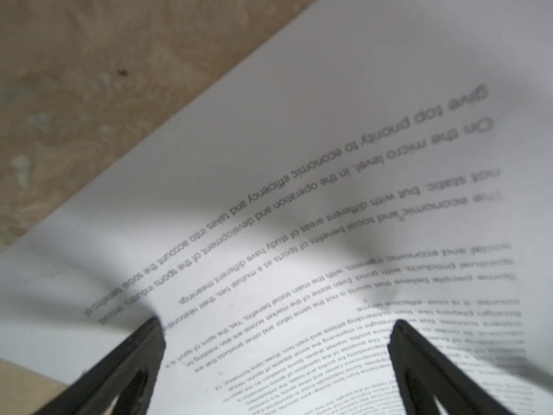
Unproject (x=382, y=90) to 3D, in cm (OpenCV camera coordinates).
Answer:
(2.9, -3.0, 6.2)

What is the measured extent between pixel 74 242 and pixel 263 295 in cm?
6.2

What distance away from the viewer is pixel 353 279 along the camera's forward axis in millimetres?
94

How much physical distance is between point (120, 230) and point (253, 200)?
0.040 metres

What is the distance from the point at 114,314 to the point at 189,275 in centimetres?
3.1

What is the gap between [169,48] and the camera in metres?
0.053

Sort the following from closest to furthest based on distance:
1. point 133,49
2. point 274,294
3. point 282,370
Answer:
point 133,49, point 274,294, point 282,370

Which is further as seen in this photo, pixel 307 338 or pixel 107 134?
pixel 307 338

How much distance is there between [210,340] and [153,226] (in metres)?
0.055

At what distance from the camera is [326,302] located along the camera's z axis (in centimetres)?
9.9

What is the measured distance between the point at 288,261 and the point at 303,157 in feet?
0.120

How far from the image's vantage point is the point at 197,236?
75 millimetres

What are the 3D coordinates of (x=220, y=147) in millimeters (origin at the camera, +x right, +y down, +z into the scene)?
(-15, -15, 63)

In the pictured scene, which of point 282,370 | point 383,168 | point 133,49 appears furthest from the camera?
point 282,370

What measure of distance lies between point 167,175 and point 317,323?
0.085 metres

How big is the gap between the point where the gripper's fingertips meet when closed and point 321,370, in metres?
0.049

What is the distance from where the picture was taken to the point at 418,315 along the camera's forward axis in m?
0.109

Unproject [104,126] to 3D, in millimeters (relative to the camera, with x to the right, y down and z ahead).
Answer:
(-42, -19, 58)

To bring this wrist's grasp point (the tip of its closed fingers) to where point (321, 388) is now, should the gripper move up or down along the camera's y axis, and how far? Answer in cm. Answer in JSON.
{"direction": "down", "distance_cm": 4.7}

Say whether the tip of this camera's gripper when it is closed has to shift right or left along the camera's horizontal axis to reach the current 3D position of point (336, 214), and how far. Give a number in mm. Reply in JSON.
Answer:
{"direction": "right", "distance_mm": 19}

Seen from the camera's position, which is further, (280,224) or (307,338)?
(307,338)

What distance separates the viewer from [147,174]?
6.4 centimetres

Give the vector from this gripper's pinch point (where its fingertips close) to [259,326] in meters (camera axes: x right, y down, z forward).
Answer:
(-0.008, -0.001, 0.004)

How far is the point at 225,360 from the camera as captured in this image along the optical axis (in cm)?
10.8

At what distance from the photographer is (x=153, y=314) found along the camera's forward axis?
0.286ft

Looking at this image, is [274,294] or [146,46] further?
[274,294]

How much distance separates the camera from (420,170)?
0.073 meters
